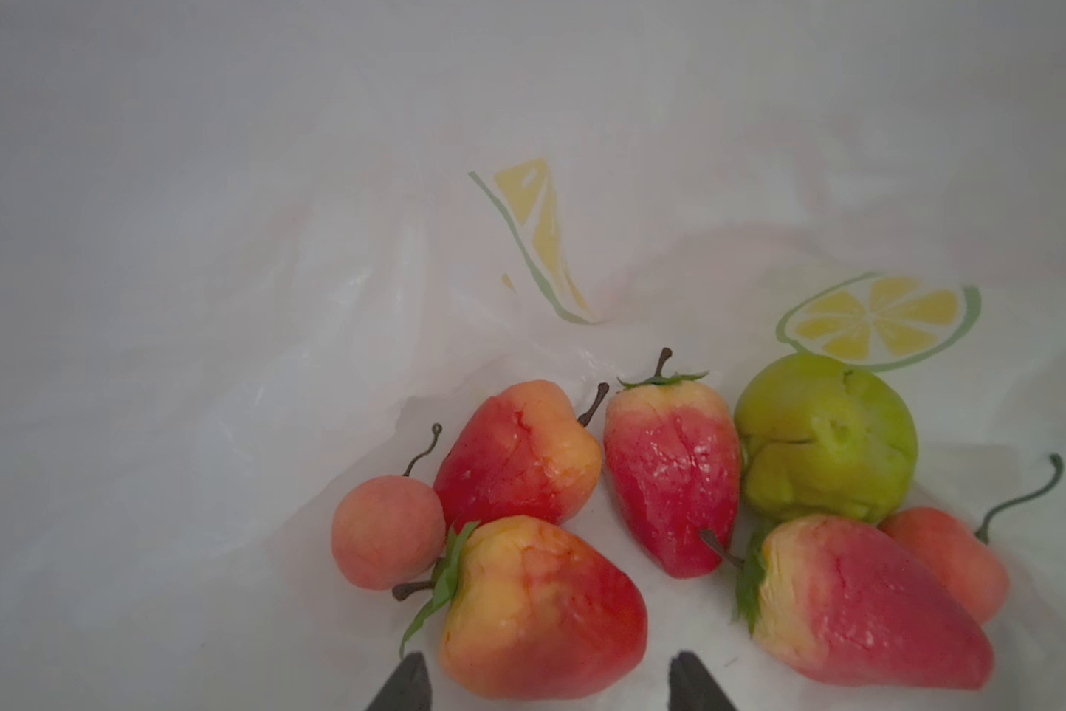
1. From the camera's view, which way should the green pear be slid if it is meant to get closer to the strawberry at (544, 607) sideways: left or right? Return JSON.
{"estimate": "left"}
2. To make the centring error on the green pear worse, should the camera be rotated left or right? Return JSON.
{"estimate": "left"}
